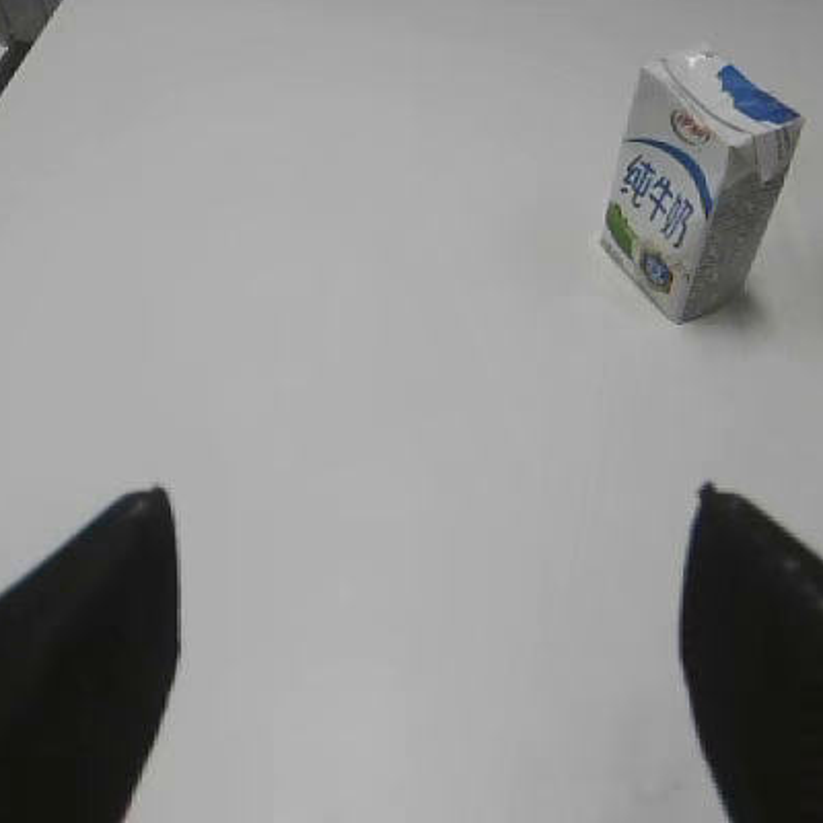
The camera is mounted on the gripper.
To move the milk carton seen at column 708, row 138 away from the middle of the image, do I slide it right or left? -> right
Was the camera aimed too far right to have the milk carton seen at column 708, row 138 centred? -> no
